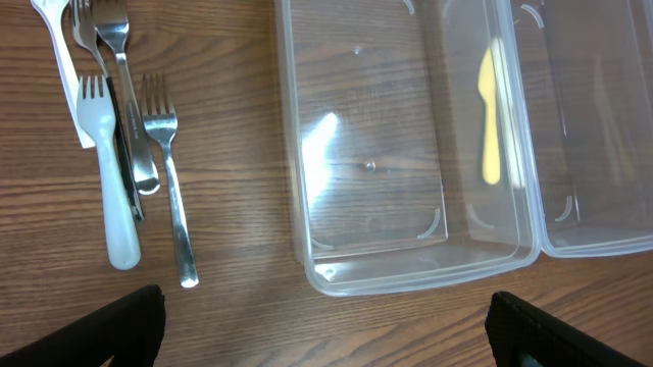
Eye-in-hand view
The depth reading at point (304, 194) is 8.5 inches.
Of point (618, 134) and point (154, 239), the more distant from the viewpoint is point (618, 134).
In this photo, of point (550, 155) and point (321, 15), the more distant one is point (550, 155).
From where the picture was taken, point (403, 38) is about 14.1 inches away.
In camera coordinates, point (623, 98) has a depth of 14.8 inches.
